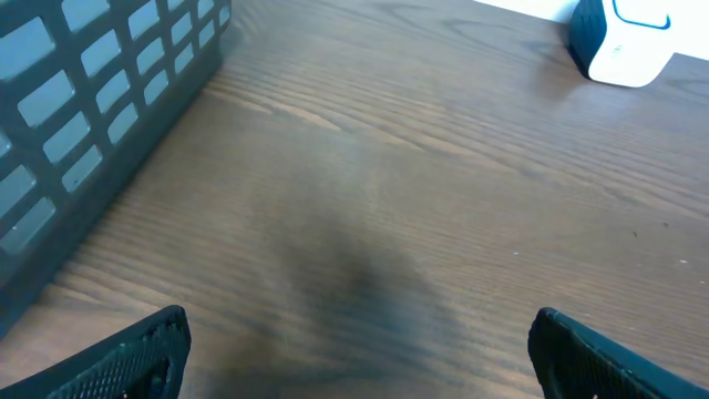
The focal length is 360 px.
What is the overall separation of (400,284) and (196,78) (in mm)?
217

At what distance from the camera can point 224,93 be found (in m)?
0.305

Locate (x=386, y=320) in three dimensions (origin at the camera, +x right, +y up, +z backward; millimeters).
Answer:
(17, -70, -210)

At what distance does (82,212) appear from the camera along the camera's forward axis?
0.638 ft

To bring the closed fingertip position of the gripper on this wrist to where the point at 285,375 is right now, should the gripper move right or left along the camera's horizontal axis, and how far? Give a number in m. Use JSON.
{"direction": "left", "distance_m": 0.036}

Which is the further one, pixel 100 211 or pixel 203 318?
pixel 100 211

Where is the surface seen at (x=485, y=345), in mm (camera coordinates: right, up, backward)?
(76, -86, -211)

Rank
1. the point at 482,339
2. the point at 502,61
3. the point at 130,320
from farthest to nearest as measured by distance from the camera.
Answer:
the point at 502,61
the point at 482,339
the point at 130,320

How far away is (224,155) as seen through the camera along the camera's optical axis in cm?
26.4

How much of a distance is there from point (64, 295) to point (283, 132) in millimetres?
173

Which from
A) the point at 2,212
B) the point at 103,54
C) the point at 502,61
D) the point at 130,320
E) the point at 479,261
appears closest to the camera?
the point at 2,212

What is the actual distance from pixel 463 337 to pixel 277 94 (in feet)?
0.791

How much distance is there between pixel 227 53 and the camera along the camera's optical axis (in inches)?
13.35

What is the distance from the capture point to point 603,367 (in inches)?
2.67

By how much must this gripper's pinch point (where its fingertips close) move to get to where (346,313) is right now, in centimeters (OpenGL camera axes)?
(-0.5, -3.2, -11.3)

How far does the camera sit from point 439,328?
212mm

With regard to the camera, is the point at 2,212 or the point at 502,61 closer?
the point at 2,212

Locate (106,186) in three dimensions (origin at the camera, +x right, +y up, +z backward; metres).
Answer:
(-0.146, 0.008, -0.209)

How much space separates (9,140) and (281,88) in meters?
0.214

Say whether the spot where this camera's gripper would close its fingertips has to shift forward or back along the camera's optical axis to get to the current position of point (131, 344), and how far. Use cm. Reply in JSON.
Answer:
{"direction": "back", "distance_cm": 2.0}

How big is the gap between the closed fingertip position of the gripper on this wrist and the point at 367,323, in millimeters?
118

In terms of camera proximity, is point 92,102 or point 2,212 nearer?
point 2,212

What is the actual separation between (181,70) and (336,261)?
0.168m

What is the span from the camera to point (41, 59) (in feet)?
0.444

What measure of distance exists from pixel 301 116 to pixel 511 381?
24.0 cm

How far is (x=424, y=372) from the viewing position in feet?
0.643

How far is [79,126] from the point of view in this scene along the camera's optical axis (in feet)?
0.543
